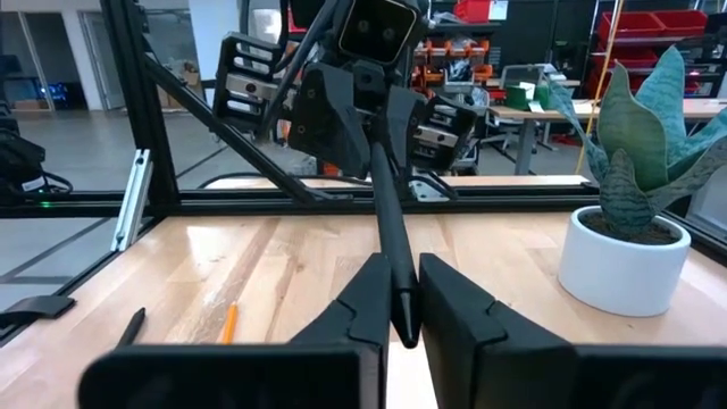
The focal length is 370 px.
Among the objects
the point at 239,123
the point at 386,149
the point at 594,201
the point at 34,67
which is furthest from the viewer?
the point at 34,67

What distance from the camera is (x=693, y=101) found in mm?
2338

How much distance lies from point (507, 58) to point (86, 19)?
5295 mm

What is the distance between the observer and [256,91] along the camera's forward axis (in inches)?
9.30

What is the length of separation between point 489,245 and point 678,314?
0.192 metres

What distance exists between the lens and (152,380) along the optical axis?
36 millimetres

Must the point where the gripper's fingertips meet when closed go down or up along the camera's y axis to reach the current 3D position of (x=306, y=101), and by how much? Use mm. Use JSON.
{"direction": "up", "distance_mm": 84}

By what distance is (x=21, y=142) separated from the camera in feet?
1.843

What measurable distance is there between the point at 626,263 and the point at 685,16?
483.1 cm

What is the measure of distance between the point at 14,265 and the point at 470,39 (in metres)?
2.864

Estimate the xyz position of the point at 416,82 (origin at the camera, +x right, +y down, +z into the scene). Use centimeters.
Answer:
(28.6, -69.4, 204.8)

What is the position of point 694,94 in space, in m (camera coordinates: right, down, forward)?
(3.201, -1.085, 3.529)

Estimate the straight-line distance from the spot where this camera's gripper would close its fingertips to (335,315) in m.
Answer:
0.045

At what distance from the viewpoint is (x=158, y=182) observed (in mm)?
546

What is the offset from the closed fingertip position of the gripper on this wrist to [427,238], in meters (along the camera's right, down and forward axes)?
(0.073, 0.023, 0.380)

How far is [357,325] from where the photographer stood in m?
0.064

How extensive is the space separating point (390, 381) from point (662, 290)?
259 millimetres

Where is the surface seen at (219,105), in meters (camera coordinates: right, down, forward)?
(-0.095, -0.066, 0.239)

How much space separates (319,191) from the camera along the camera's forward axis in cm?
57.6

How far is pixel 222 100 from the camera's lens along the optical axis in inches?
9.36

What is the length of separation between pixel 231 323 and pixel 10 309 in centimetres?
21.9

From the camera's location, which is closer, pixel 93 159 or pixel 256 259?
pixel 256 259

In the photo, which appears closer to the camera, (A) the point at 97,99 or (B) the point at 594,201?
(B) the point at 594,201

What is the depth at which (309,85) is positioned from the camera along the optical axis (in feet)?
0.731

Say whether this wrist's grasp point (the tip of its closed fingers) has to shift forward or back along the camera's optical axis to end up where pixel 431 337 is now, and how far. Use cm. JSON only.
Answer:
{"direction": "back", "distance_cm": 2.4}

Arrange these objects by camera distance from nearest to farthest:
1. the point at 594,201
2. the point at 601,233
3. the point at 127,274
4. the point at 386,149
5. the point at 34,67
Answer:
the point at 386,149, the point at 601,233, the point at 127,274, the point at 594,201, the point at 34,67

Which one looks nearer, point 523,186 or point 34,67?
point 523,186
